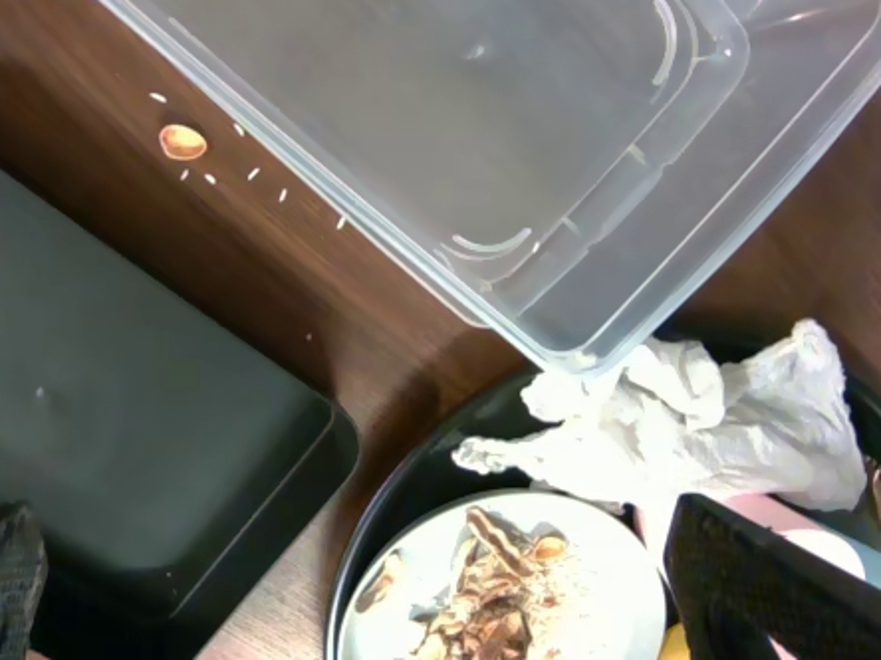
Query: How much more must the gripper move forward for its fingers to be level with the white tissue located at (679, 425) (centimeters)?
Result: 18.8
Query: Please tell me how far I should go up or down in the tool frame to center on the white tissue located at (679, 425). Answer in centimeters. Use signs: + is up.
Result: -12.1
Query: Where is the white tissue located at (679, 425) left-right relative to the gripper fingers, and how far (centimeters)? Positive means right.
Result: 15.7
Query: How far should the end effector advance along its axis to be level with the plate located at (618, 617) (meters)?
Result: 0.180
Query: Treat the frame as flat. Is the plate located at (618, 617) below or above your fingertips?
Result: Below
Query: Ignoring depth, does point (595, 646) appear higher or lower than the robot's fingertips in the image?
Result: Lower
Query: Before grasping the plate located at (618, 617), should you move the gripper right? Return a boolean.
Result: True
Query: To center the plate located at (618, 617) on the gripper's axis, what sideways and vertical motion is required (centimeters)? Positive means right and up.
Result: 14.7, -25.1
